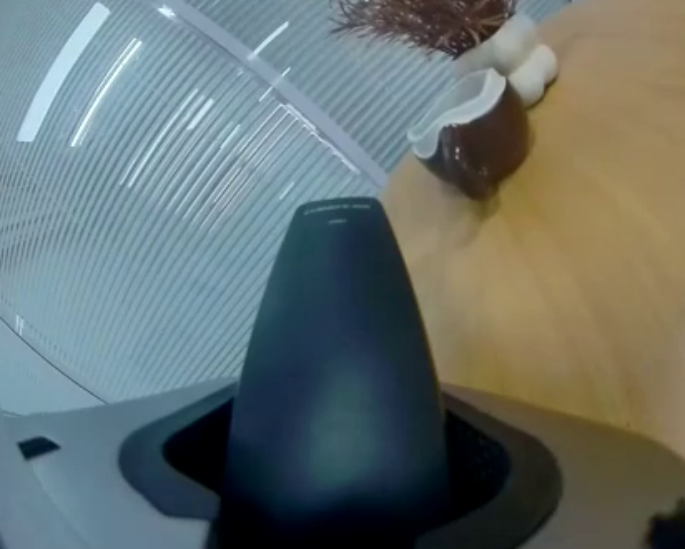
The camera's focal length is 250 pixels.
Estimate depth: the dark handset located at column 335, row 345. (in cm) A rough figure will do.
Approx. 8 cm.

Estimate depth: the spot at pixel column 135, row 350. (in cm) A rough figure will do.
Approx. 62 cm.

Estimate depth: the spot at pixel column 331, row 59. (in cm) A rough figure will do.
Approx. 46 cm.

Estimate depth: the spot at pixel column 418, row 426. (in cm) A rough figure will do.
Approx. 7 cm.

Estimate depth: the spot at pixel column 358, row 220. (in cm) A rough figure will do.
Approx. 11 cm.

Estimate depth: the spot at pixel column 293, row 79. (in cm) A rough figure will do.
Approx. 47 cm.

